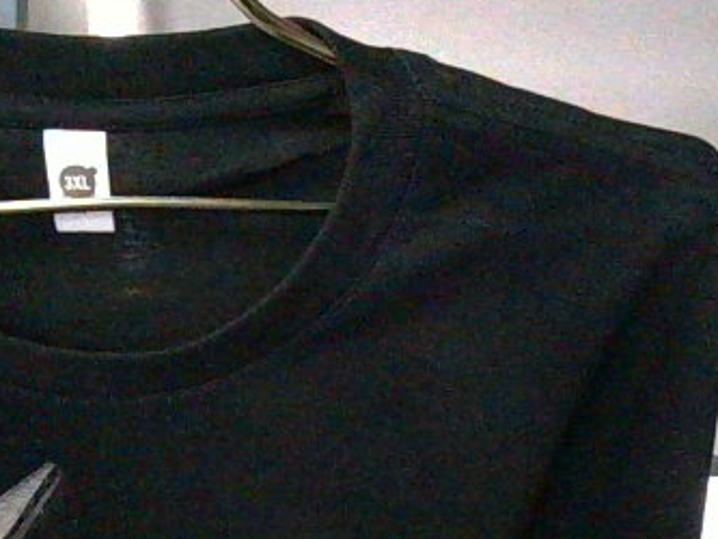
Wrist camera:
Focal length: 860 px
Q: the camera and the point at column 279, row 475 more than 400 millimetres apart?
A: no
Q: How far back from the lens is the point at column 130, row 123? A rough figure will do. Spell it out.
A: two hundred fifty-five millimetres
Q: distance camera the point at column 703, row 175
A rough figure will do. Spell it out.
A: two hundred sixty millimetres
